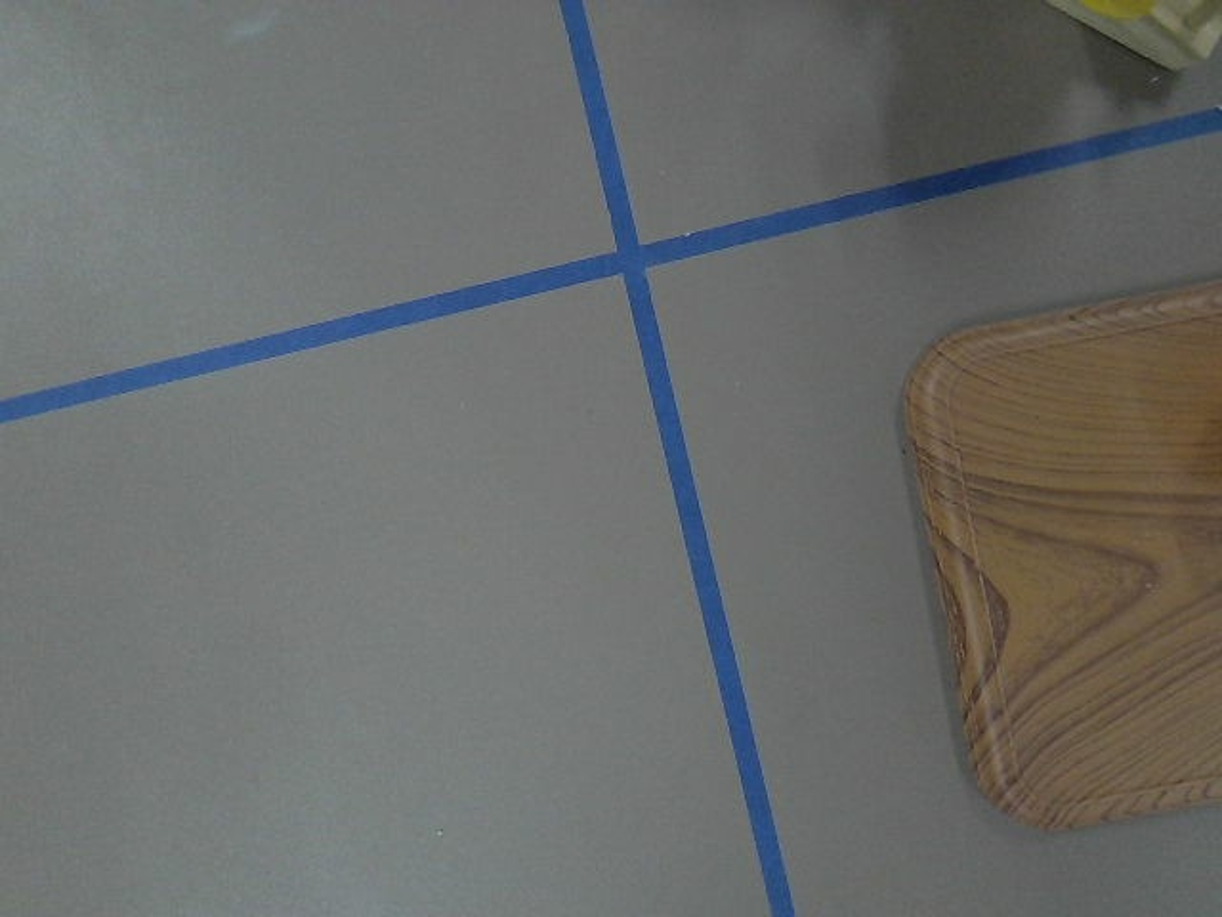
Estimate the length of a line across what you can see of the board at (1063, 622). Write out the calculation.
Actual size ≈ 21.9 cm
Opposite edges: (1063, 312), (1063, 828)
Size in the image = 828 − 312 = 516 px
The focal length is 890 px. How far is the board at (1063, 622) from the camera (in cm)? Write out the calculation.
Distance from the camera = focal length × actual size ÷ size in the image = 890 × 21.9 ÷ 516 = 37.8 cm
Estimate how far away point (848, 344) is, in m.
0.39
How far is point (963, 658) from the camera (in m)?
0.38
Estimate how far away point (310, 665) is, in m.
0.40
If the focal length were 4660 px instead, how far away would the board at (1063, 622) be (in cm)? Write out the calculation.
Distance from the camera = focal length × actual size ÷ size in the image = 4660 × 21.9 ÷ 516 = 197.8 cm
